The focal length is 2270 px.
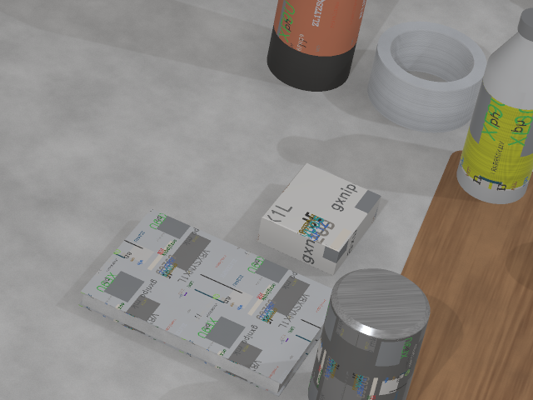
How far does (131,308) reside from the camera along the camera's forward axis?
1754 mm

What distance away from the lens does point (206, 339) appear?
1.74 m

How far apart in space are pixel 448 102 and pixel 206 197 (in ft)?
0.80

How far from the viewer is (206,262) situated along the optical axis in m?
1.81

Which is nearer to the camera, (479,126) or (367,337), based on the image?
(367,337)

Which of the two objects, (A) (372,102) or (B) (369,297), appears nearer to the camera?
(B) (369,297)

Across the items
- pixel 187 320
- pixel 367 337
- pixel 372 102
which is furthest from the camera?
pixel 372 102

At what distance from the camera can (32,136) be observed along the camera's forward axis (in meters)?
1.91

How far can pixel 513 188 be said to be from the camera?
76.17 inches

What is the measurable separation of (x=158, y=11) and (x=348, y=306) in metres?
0.52

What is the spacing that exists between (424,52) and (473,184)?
171 mm

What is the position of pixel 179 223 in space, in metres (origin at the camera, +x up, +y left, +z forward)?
(-0.019, 0.070, 1.837)

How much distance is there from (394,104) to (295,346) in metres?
0.33

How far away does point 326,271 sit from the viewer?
1.84 m

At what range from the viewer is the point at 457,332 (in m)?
1.81

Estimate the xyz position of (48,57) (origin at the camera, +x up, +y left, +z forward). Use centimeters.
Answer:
(12.5, 19.2, 199.8)

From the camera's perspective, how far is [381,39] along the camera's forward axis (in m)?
2.02
